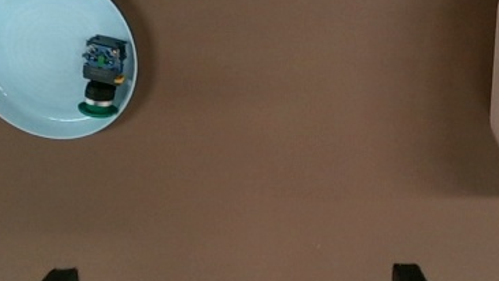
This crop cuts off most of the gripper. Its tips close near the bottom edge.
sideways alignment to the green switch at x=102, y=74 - 16 centimetres left
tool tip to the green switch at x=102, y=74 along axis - 36 centimetres
